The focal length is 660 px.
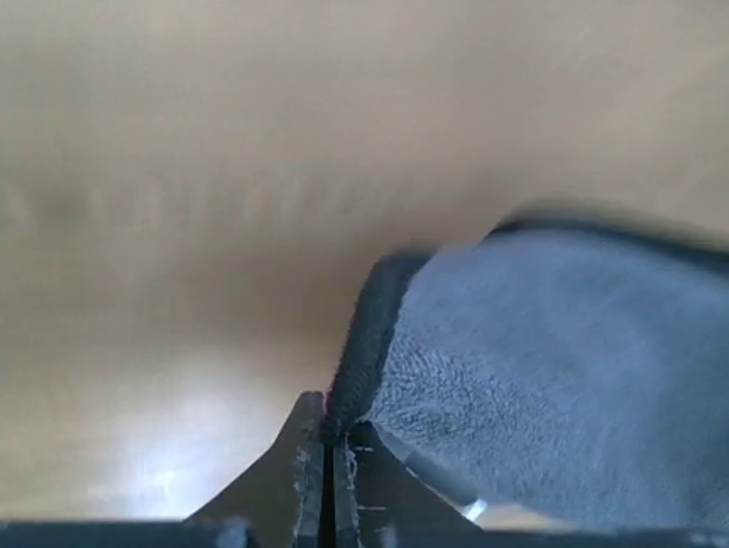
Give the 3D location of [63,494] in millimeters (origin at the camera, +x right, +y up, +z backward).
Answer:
(-144, -105, -297)

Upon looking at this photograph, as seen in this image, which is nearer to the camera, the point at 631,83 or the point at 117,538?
the point at 117,538

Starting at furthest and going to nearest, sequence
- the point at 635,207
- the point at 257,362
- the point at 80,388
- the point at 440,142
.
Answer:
1. the point at 635,207
2. the point at 440,142
3. the point at 257,362
4. the point at 80,388

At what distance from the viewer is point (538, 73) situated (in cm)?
41.6

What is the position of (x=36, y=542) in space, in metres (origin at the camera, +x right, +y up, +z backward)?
(-0.016, -0.013, -0.031)

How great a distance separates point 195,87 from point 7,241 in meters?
0.119

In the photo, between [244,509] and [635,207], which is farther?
[635,207]

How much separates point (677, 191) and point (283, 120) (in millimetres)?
275

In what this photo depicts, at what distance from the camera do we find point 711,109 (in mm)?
469

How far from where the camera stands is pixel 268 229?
0.347 metres

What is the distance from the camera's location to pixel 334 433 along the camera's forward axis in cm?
11.0

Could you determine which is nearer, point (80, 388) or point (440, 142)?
point (80, 388)

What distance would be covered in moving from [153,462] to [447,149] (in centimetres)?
23.7

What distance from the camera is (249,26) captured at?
0.349 metres

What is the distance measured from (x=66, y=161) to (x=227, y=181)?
77 millimetres

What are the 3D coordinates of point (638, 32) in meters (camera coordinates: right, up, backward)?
(0.178, 0.157, -0.448)

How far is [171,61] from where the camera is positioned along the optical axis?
1.091 ft

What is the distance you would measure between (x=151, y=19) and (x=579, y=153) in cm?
26.4

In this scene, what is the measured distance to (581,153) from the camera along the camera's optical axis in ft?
1.396

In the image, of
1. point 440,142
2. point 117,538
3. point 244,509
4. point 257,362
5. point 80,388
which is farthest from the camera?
point 440,142

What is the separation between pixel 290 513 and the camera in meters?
0.077

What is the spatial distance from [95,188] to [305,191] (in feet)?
0.349

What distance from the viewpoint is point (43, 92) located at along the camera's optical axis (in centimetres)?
30.7
